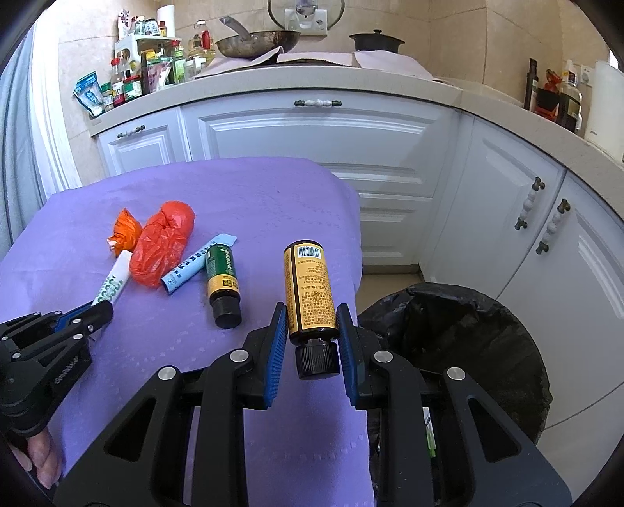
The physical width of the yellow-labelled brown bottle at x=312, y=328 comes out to 2.2 cm.
